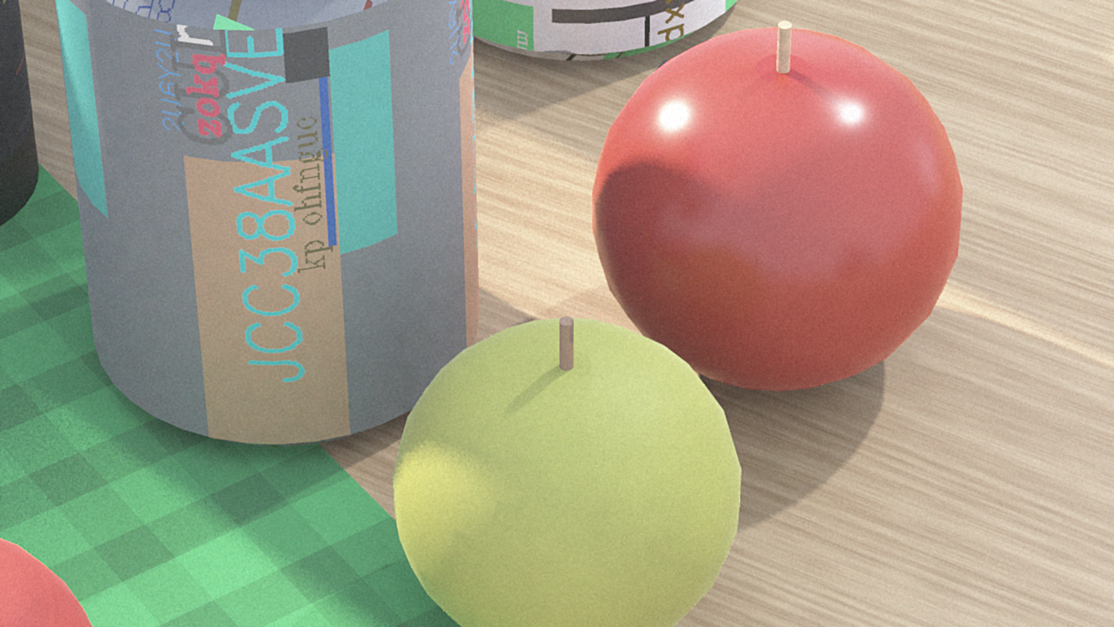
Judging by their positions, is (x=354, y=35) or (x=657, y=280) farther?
(x=657, y=280)

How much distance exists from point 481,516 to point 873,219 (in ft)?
0.336

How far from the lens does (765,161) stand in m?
0.643

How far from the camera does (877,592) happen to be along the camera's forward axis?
641 millimetres

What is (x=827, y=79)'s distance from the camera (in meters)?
0.654

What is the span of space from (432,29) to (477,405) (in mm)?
72

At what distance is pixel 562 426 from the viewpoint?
59.3 cm

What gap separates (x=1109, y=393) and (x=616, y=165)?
0.110 metres

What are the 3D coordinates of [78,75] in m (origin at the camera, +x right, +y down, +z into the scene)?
(-0.087, -0.043, 0.633)

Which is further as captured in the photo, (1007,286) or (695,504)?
(1007,286)

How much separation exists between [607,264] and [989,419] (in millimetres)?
81

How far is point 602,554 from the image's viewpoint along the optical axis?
0.592 metres

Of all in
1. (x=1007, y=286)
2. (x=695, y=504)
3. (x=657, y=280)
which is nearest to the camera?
(x=695, y=504)

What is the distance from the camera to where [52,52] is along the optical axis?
77.8 centimetres

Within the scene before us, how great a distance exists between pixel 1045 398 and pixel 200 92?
0.600 feet

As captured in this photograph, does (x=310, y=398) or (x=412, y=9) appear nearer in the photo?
(x=412, y=9)

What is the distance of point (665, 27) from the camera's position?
0.767 meters

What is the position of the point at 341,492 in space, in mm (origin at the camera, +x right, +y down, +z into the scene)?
(-41, 34, 663)

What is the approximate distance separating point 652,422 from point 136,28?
11.5 cm

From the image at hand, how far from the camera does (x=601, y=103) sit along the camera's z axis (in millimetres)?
762

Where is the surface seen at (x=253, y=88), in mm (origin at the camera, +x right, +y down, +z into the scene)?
(-54, -40, 612)

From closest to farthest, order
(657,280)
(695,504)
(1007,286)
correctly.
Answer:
(695,504) < (657,280) < (1007,286)

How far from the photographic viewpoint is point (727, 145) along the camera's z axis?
64.6cm
